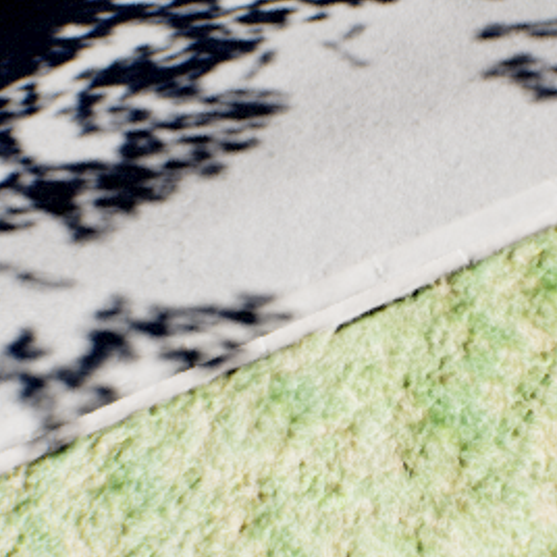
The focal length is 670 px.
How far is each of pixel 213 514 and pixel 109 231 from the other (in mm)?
2803

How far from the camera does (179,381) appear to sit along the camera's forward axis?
416cm

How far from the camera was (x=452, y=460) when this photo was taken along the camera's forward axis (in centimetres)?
316

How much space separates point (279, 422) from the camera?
3.69 meters

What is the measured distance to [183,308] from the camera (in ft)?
15.6

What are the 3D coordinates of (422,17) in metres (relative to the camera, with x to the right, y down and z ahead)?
(1.39, -2.39, 6.30)

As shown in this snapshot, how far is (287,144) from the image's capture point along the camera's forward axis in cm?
564

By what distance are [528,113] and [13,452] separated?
13.7 feet

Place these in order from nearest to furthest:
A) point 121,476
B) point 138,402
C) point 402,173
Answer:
point 121,476
point 138,402
point 402,173

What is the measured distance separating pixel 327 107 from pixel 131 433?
3204mm

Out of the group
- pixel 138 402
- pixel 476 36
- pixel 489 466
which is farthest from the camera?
pixel 476 36

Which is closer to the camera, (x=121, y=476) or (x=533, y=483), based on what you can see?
(x=533, y=483)

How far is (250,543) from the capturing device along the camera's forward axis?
3.27 m

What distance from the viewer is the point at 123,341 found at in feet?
15.5

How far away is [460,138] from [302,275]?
1.65 m

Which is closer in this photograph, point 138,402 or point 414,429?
point 414,429

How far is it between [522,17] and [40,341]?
15.5 ft

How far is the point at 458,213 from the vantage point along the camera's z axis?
14.7 feet

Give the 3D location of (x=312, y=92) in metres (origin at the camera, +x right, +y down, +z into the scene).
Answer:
(0.36, -1.58, 6.03)

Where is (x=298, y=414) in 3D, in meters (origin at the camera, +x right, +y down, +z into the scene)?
(0.13, 0.76, 3.68)

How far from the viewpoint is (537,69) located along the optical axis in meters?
5.25

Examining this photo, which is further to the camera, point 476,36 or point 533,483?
point 476,36

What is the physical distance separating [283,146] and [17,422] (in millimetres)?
2810
